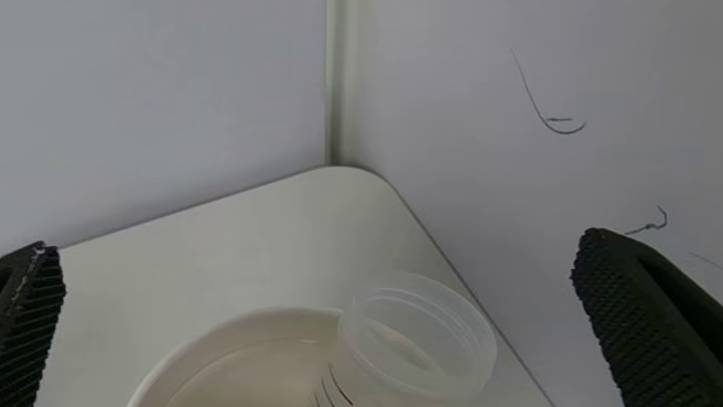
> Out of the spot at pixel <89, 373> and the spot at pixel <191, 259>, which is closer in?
Closer: the spot at pixel <89, 373>
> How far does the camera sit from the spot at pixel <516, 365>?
265 millimetres, roughly.
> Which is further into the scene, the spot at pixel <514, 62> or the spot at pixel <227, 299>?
The spot at pixel <227, 299> is the farther one.
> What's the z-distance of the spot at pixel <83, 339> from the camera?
266 millimetres from the camera.
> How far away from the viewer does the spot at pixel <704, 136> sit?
Roughly 163 millimetres.
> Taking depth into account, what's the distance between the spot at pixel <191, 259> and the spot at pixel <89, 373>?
I'd say 65 millimetres.
